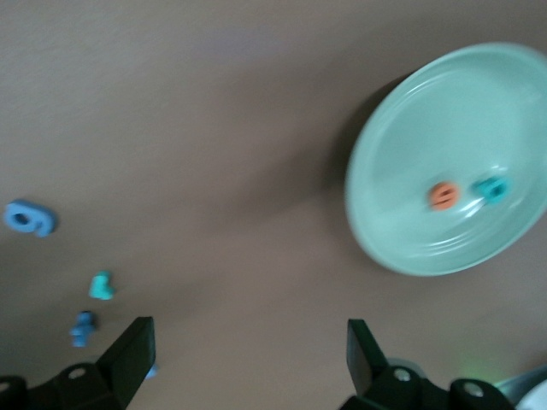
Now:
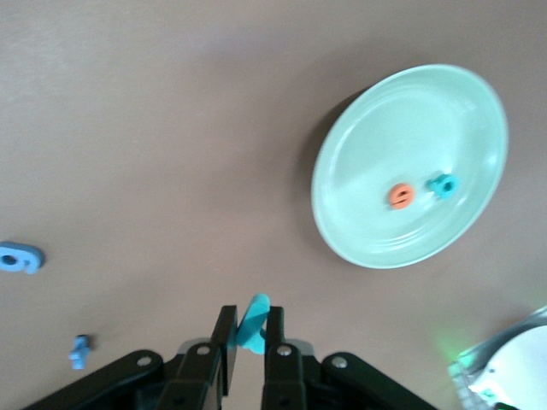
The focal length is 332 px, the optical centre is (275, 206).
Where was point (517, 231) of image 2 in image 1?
out of view
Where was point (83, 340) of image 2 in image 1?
[87, 317]
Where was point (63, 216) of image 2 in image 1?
[82, 179]
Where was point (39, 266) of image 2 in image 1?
[51, 231]
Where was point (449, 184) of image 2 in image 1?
[500, 188]
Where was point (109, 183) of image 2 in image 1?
[133, 147]
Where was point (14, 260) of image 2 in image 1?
[27, 221]
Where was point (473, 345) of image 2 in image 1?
[506, 378]
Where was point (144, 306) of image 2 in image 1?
[155, 287]
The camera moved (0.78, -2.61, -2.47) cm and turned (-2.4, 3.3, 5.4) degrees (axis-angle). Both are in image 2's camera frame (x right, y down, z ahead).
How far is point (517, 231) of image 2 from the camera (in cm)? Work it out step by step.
Same point in image 1: out of view, so can't triangulate
Depth by eye: about 40.8 cm
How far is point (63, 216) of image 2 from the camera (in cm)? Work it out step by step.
Same point in image 1: (82, 179)
Lens distortion: small
With the camera's turn undone = (82, 179) rotated by (2.4, -3.3, -5.4) degrees = (52, 184)
Disparity in y = 184 - 216 = -32 px
Pixels from centre = 184 - 206 = -22 px
Depth = (focal length * move down - pixels from centre * move ahead) / disparity = (332 * (-2.61) - (-22) * (-2.47)) / (-32) = (-866.52 - 54.34) / (-32) = -920.86 / (-32) = 28.8 cm
